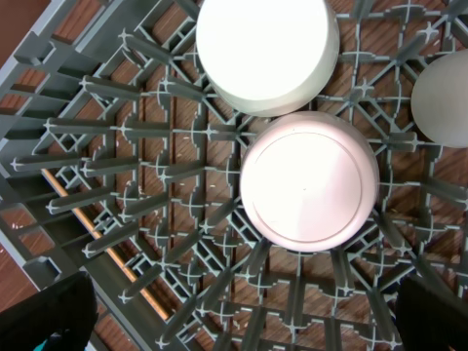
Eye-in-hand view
Input: Of the white bowl @ (x=309, y=184) and the white cup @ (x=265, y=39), which one is farther from the gripper's fingertips?
Output: white cup
Input: From the camera's view, is my hand to the right of the grey dish rack @ (x=17, y=147)?
Output: yes
Input: Does the white bowl @ (x=309, y=184) have to move farther from or closer to the camera to get to the grey dish rack @ (x=17, y=147)?
Output: farther
Input: When the grey dish rack @ (x=17, y=147) is moved to the white cup, is the motion up or down in the image?
Output: up
